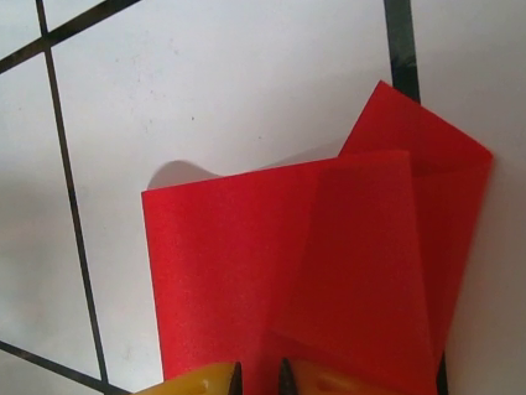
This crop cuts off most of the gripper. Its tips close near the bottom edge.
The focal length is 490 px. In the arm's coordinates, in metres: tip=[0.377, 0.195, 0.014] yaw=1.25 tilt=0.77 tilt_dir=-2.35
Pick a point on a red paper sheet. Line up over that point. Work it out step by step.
Red paper sheet: at (329, 261)
Where the gripper would land: (270, 382)
Error right in the picture ≈ 0.013 m
Error up in the picture ≈ 0.027 m
Picture right, in the arm's axes = (cos(yaw), sin(yaw)) = (cos(1.25), sin(1.25)) = (0.315, 0.949)
Picture up, in the arm's axes = (-sin(yaw), cos(yaw)) = (-0.949, 0.315)
Move = error right * picture right + error up * picture up = 0.013 * (0.315, 0.949) + 0.027 * (-0.949, 0.315) = (-0.022, 0.021) m
Goal = tip + move = (0.377, 0.195) + (-0.022, 0.021) = (0.355, 0.216) m
Length of the move = sqrt((-0.022)^2 + 0.021^2) = 0.030 m
Lined up already (within 0.02 m)? 0.030 >= 0.02, so no
